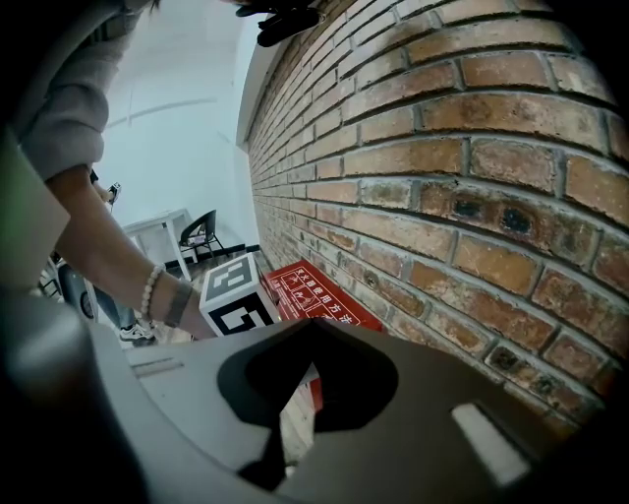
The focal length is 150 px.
From where the picture was taken, the box @ x=314, y=290 is about 40.0 centimeters away.
From where the picture was taken, point x=322, y=246 is about 47.7 centimeters away.
From where the picture was taken, point x=351, y=123 is about 25.2 centimeters away.
From where the picture was taken, point x=272, y=174 is about 80.3 centimeters away.
From where the picture was taken, point x=395, y=187 is about 21.8 centimeters away.
From where the picture was taken, point x=422, y=155 is about 16.4 centimeters away.
Between point x=295, y=143 and point x=247, y=121, the object deeper in the scene is point x=247, y=121.
The actual distance between the box @ x=314, y=290 and point x=395, y=187 is close to 31.3 centimeters.
